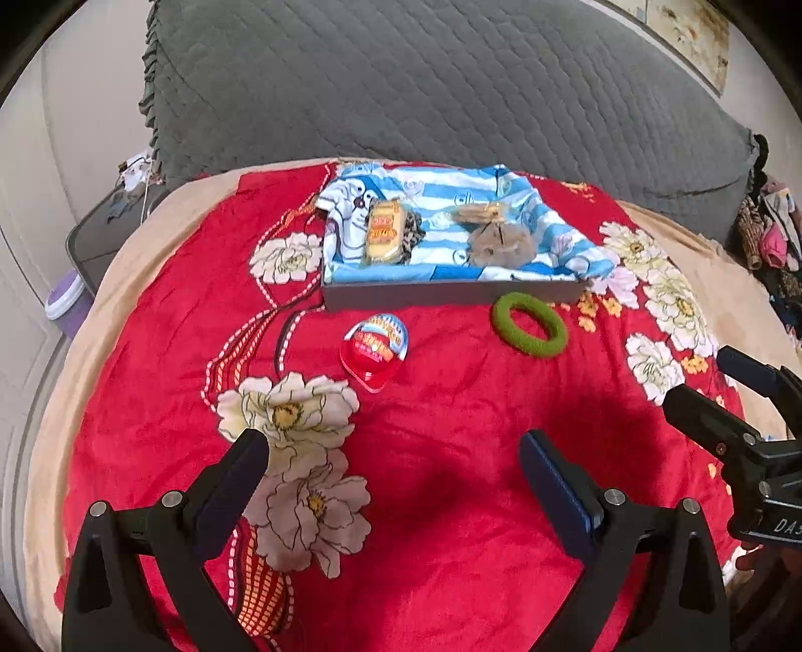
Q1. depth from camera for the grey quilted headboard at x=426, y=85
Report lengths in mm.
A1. 487 millimetres.

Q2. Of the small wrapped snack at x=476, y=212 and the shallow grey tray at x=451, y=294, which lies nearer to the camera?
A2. The shallow grey tray.

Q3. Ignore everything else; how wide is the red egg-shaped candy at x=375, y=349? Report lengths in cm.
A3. 6.4 centimetres.

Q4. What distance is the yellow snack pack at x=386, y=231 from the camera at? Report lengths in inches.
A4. 12.8 inches.

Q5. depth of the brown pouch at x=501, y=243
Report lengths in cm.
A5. 33.9 centimetres.

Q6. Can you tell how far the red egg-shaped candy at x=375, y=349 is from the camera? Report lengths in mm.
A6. 253 millimetres.

